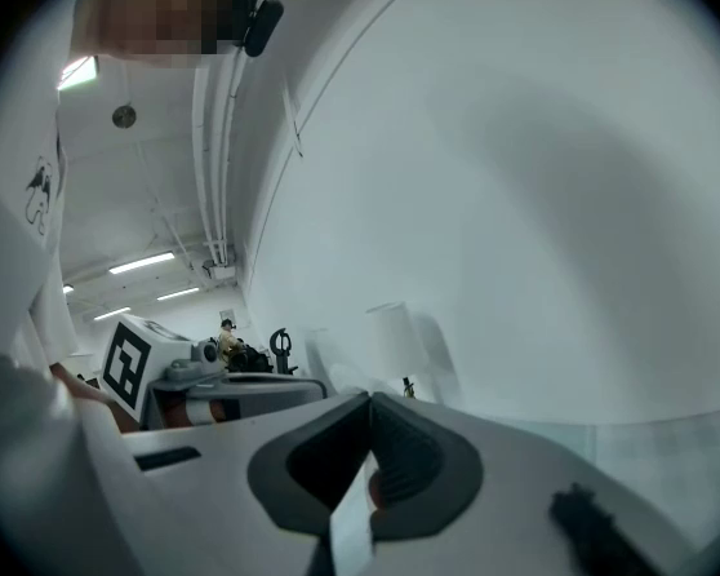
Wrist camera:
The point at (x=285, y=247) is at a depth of 1.37 m.
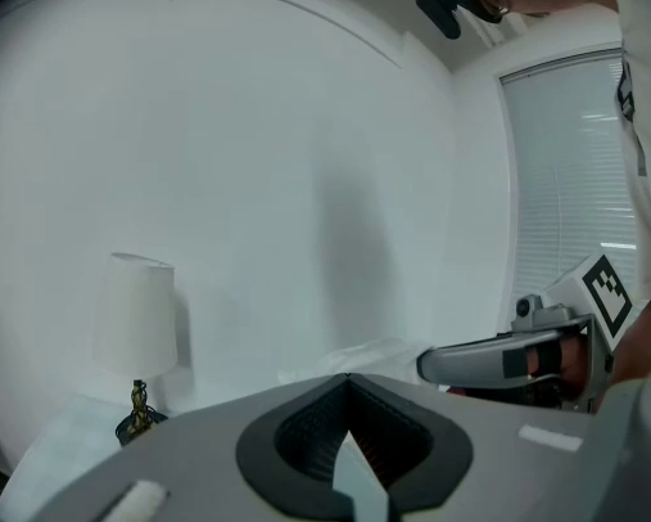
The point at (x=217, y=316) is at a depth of 0.42 m.
